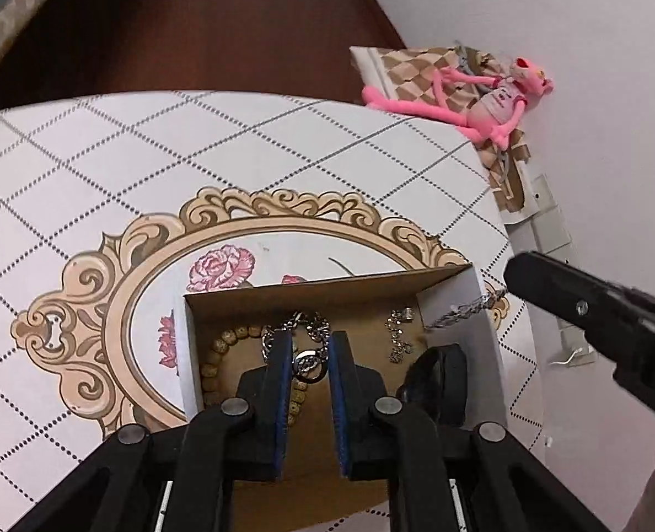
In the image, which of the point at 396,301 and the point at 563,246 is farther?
the point at 563,246

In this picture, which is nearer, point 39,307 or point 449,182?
point 39,307

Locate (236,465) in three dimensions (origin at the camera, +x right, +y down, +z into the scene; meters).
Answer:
(-0.020, 0.046, 0.067)

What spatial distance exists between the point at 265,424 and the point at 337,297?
0.432ft

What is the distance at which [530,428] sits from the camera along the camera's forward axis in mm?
263

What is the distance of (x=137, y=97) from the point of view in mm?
239

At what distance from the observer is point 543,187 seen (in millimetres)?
652

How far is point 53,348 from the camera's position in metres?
0.163

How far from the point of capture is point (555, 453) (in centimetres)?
60.2

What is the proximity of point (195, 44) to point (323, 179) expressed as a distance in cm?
93.2

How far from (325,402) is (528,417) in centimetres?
21.4

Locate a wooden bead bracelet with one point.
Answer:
(225,342)

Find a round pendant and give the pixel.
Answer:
(308, 361)

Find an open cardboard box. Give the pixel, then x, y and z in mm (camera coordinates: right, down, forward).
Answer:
(462,320), at (90, 36, 211)

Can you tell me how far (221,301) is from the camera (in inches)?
6.50

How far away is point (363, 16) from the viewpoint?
1197mm

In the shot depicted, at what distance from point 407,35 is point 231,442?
135.3 cm

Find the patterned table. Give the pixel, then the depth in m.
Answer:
(84, 187), 0.202 m

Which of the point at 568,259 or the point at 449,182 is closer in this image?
the point at 449,182

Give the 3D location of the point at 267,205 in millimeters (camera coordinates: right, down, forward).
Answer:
(-45, -45, 247)

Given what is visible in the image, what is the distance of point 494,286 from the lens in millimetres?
297
